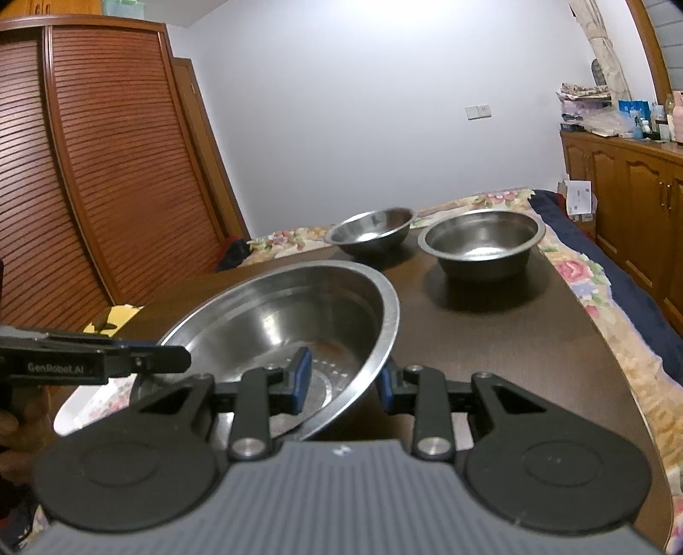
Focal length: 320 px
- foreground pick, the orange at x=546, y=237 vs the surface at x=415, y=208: No orange visible
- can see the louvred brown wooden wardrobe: Yes
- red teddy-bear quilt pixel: Red teddy-bear quilt not visible
